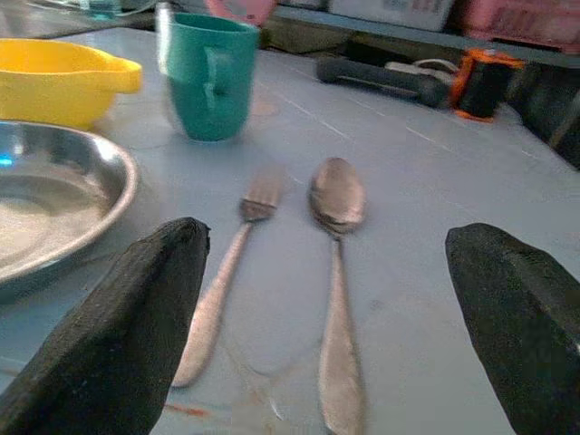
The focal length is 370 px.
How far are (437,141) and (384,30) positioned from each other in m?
0.366

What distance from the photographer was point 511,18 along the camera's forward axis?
2.166ft

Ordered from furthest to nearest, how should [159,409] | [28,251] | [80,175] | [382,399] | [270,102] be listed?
[270,102] > [80,175] > [28,251] > [382,399] > [159,409]

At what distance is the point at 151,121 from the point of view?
0.353m

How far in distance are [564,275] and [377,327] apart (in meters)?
0.127

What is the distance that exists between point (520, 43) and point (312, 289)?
728mm

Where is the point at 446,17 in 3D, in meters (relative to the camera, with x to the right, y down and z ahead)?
(0.297, -0.366, 0.694)

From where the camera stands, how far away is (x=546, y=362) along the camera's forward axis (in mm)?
63

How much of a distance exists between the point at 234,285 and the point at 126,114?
0.244 m

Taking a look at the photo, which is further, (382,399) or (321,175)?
(321,175)

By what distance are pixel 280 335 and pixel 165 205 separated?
4.80 inches

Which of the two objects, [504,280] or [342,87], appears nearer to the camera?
[504,280]

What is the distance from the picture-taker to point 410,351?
0.584 ft

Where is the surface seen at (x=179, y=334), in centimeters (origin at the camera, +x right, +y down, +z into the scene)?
(-2.3, 2.6, 7.9)

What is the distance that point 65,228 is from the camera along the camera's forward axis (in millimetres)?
208

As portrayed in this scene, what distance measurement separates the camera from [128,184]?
208mm

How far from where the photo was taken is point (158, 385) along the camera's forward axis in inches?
2.73

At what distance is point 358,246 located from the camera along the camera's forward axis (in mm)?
242

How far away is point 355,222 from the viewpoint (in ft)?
0.830

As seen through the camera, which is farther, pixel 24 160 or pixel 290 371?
pixel 24 160

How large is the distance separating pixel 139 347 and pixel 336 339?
12.9 centimetres

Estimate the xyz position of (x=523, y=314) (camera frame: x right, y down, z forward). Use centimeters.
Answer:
(4.4, 1.9, 6.8)

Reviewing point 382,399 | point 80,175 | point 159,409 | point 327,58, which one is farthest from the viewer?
point 327,58
